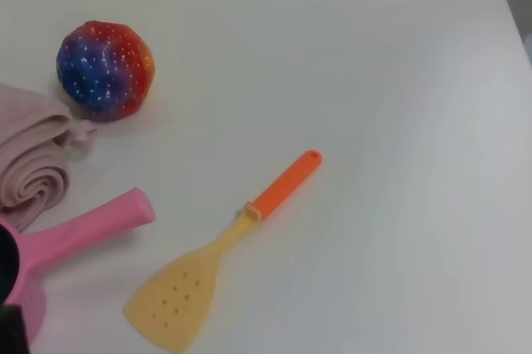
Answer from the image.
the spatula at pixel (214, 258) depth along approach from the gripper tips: 0.270 m
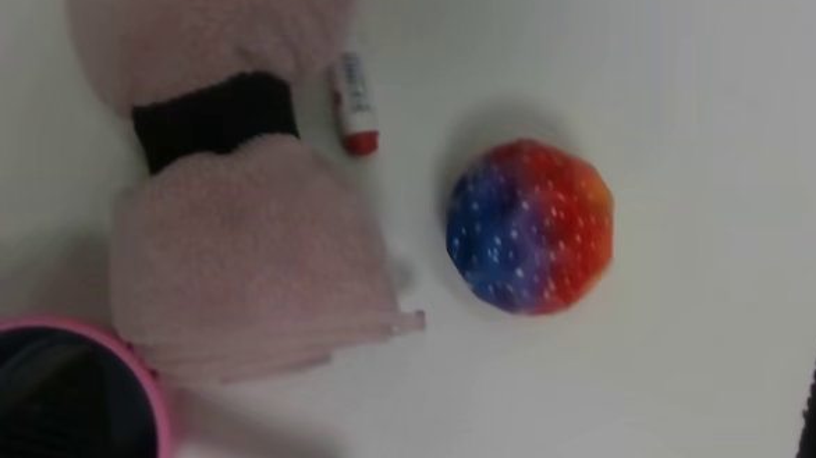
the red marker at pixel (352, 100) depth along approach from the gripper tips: 0.236 m
